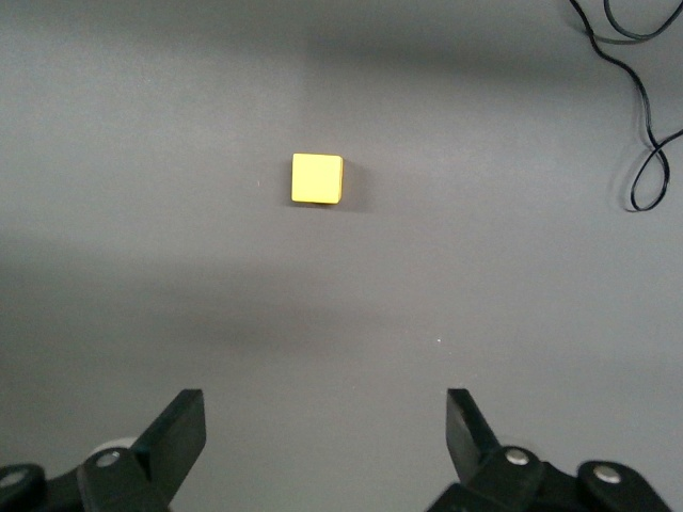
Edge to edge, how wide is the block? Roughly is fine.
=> Somewhere near 5 centimetres.
